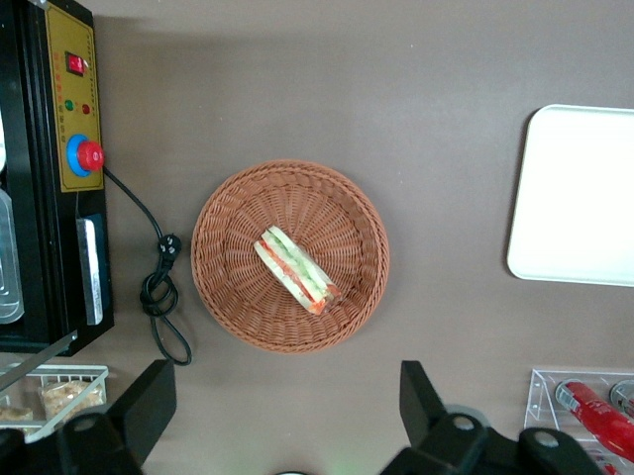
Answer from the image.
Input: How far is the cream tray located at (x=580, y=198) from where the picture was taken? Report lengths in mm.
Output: Relative to the camera, the cream tray located at (x=580, y=198) sits at a depth of 587 mm.
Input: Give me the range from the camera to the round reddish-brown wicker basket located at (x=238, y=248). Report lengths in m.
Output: In camera coordinates, the round reddish-brown wicker basket located at (x=238, y=248) has a depth of 0.609 m.
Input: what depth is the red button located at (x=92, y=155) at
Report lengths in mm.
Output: The depth of the red button located at (x=92, y=155) is 527 mm.
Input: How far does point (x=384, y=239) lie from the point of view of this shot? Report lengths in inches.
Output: The camera sees point (x=384, y=239) at a depth of 21.7 in.
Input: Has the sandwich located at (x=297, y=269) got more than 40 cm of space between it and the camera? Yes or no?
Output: yes
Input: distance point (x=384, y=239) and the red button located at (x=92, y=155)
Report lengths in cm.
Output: A straight line from point (x=384, y=239) to the red button located at (x=92, y=155) would be 42.4 cm long.
